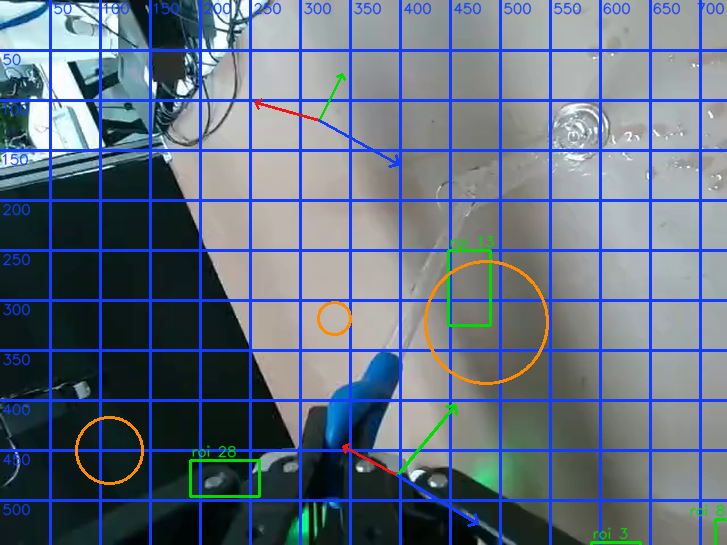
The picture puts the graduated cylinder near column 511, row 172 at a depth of 53.1 centimeters.
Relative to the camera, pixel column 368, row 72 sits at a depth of 63.3 centimeters.
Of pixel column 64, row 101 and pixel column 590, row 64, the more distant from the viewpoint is pixel column 64, row 101.
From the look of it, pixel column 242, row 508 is 8.8 centimeters from the camera.
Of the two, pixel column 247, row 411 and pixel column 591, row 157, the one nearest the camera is pixel column 591, row 157.
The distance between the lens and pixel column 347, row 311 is 90.6 centimeters.
